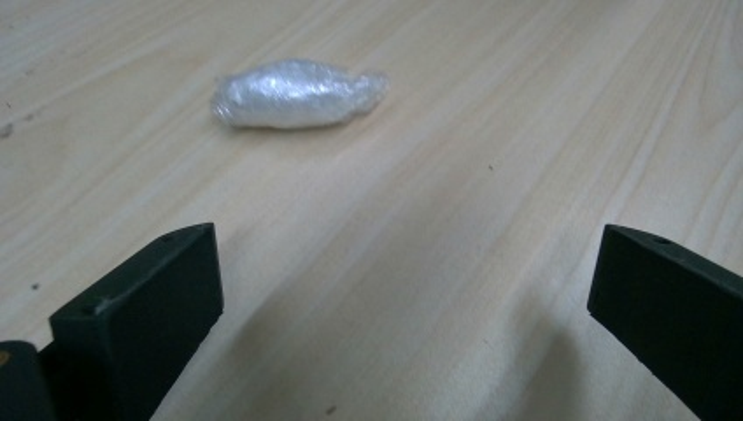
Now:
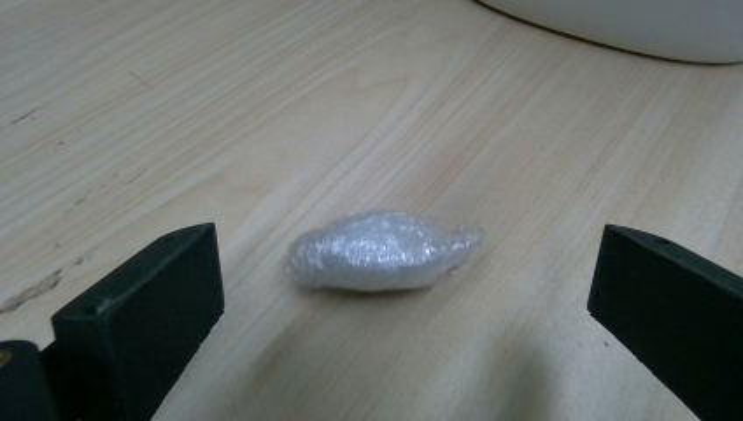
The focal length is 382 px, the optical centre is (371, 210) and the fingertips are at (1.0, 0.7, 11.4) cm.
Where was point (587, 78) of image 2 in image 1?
out of view
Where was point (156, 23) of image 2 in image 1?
out of view
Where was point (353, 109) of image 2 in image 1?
out of view
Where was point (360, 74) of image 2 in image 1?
out of view
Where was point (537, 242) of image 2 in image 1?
[441, 95]
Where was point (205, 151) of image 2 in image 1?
[148, 31]
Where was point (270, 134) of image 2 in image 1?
[209, 16]
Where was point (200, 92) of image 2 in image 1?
out of view
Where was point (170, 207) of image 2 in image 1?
[114, 75]
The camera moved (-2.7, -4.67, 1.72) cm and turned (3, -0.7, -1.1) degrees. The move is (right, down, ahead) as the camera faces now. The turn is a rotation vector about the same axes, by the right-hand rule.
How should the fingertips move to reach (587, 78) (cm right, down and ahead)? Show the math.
Same point in image 1: out of view, so can't triangulate
Depth by eye ≈ 17.1 cm
Right of the camera ≈ 9.8 cm
Down from the camera ≈ -6.0 cm
From the fingertips = (right, down, depth) - fingertips = (9.8, -6.0, 17.1) - (1.0, 0.7, 11.4) = (8.8, -6.7, 5.7) cm
Between the fingers? no
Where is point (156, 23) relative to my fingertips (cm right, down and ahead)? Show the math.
Same point in image 1: out of view, so can't triangulate
Depth by eye ≈ 19.6 cm
Right of the camera ≈ -11.2 cm
Down from the camera ≈ -9.7 cm
From the fingertips = (right, down, depth) - fingertips = (-11.2, -9.7, 19.6) - (1.0, 0.7, 11.4) = (-12.2, -10.4, 8.2) cm
Between the fingers? no
